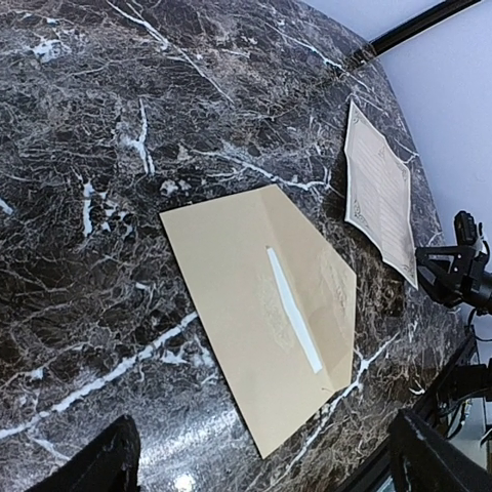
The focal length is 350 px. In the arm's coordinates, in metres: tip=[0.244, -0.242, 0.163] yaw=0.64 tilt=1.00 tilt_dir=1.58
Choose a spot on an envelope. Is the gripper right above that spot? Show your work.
Envelope: at (272, 289)
Going straight down, the gripper lands at: (106, 390)
Gap right in the image ≈ 0.139 m
Gap up in the image ≈ 0.085 m
Image right, in the arm's axes = (cos(yaw), sin(yaw)) = (cos(0.64), sin(0.64)) = (0.802, 0.597)
Image up, in the arm's axes = (-sin(yaw), cos(yaw)) = (-0.597, 0.802)
Move = gap right × image right + gap up × image up = 0.139 × (0.802, 0.597) + 0.085 × (-0.597, 0.802) = (0.061, 0.151) m
Target = tip + move = (0.244, -0.242) + (0.061, 0.151) = (0.305, -0.091) m
Distance to move = √(0.061² + 0.151²) = 0.163 m
Lined up (within 0.02 m)? 0.163 ≥ 0.02, so no
